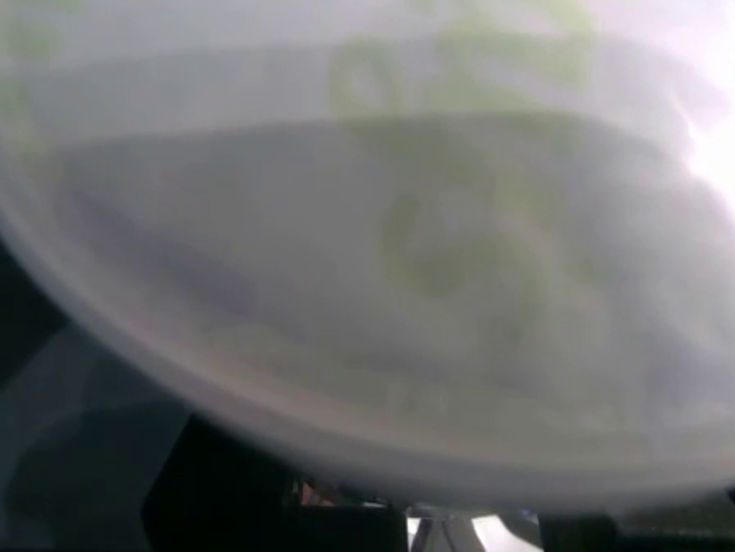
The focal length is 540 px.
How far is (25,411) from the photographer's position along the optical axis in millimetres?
254

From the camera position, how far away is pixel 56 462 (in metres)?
0.24

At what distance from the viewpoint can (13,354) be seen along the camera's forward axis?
0.884ft

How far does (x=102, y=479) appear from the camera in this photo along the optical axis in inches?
9.61

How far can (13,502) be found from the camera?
230 millimetres

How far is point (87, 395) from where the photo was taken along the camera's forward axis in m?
0.27

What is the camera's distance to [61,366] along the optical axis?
0.27 metres

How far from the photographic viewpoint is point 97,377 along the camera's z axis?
0.27 meters
